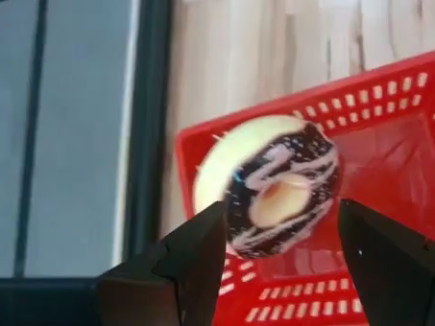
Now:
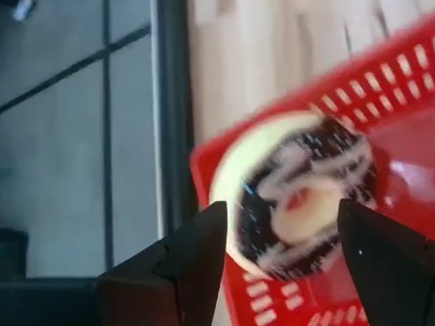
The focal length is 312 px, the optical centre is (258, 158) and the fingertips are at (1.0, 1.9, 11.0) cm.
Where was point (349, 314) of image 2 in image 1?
[295, 289]
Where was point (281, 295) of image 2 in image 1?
[240, 271]
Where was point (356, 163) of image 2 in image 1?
[326, 167]
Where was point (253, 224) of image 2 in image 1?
[234, 208]
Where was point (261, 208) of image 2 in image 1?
[244, 195]
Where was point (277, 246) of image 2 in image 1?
[251, 230]
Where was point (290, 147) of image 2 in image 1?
[279, 147]
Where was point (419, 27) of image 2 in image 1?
[396, 67]
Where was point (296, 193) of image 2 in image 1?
[272, 185]
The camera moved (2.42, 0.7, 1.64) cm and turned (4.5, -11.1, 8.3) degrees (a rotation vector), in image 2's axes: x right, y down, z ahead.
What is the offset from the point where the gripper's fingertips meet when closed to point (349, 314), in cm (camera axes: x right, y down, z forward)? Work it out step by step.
Same point in image 1: (295, 289)
Lens distortion: small
With the camera's turn undone = (295, 289) rotated by (-4.5, 11.1, -8.3) degrees = (384, 314)
Parallax in x = 384 − 349 = 35 px
Pixels from centre = 384 − 258 = 126 px
Depth = (focal length × move right − pixels from centre × move ahead) / parallax = (312 × 2.42 − 126 × 1.64) / 35 = (755.04 − 206.64) / 35 = 548.4 / 35 = 15.7 cm
Right of the camera = (x − centre x) × depth / focal length = (349 − 258) × 15.7 / 312 = 4.6 cm
Down from the camera = (y − centre y) × depth / focal length = (314 − 158) × 15.7 / 312 = 7.8 cm
From the fingertips = (right, down, depth) − fingertips = (4.6, 7.8, 15.7) − (1.0, 1.9, 11.0) = (3.6, 5.9, 4.7) cm
Between the fingers? no
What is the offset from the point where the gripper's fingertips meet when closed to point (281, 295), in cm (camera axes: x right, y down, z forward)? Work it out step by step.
Same point in image 1: (240, 271)
Lens distortion: small
With the camera's turn undone = (240, 271) rotated by (-4.5, 11.1, -8.3) degrees = (320, 298)
Parallax in x = 320 − 281 = 39 px
Pixels from centre = 320 − 258 = 62 px
Depth = (focal length × move right − pixels from centre × move ahead) / parallax = (312 × 2.42 − 62 × 1.64) / 39 = (755.04 − 101.68) / 39 = 653.36 / 39 = 16.8 cm
Right of the camera = (x − centre x) × depth / focal length = (281 − 258) × 16.8 / 312 = 1.2 cm
Down from the camera = (y − centre y) × depth / focal length = (295 − 158) × 16.8 / 312 = 7.4 cm
From the fingertips = (right, down, depth) − fingertips = (1.2, 7.4, 16.8) − (1.0, 1.9, 11.0) = (0.2, 5.5, 5.8) cm
Between the fingers? no
